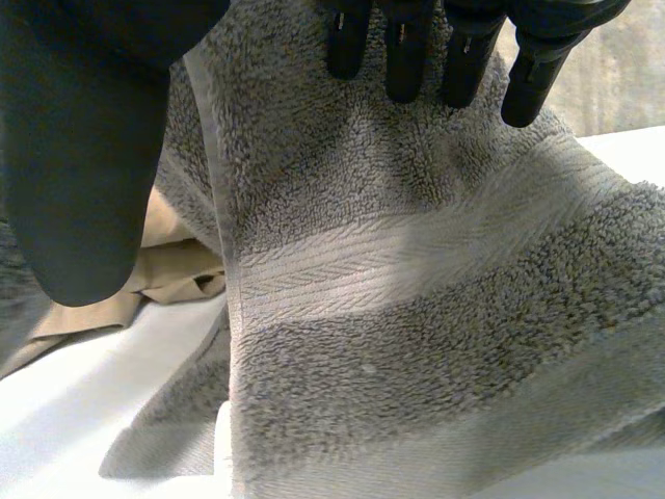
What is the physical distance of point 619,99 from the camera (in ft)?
1.653

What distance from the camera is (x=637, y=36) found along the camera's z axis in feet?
1.550

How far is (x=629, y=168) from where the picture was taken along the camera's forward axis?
1.421 ft

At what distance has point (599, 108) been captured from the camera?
0.518 m

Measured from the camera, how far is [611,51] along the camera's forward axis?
0.490 metres
